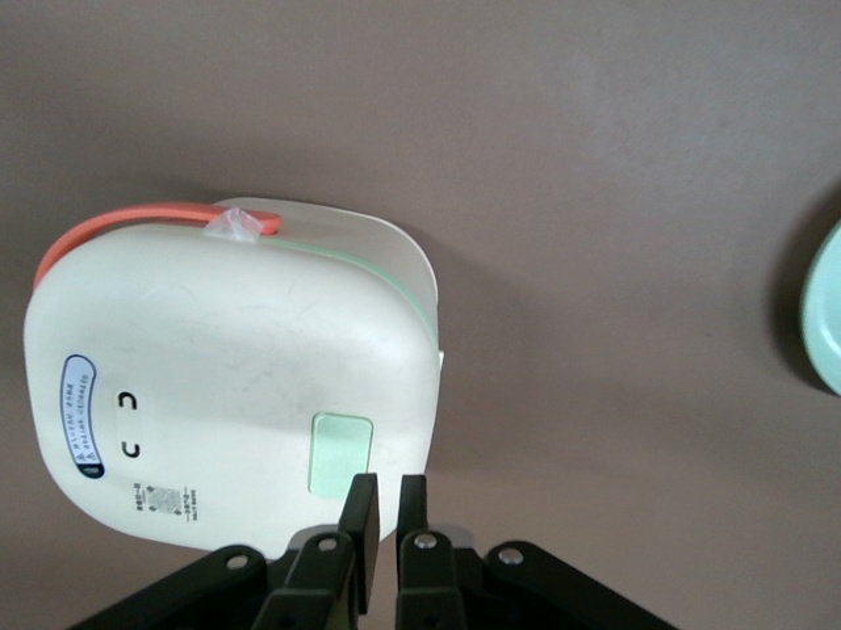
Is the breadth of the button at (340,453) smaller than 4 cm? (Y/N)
Y
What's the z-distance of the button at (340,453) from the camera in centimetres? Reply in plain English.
The scene depth at the button at (340,453) is 22.0 cm.
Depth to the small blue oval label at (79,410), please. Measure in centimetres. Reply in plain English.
The camera is separated from the small blue oval label at (79,410) by 21.8 cm.
